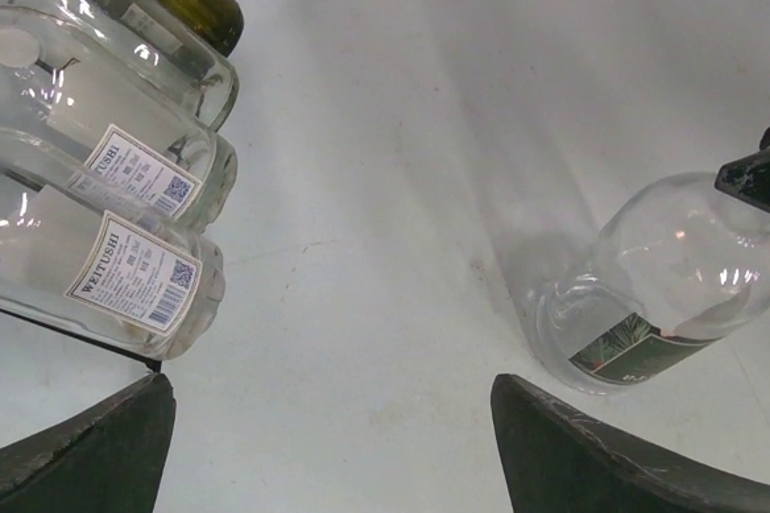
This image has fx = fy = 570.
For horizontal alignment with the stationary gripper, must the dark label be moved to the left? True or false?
True.
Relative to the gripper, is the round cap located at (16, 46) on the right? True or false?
False.
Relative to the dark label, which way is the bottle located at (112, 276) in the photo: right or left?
Left.
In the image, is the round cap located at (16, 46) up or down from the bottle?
Up.
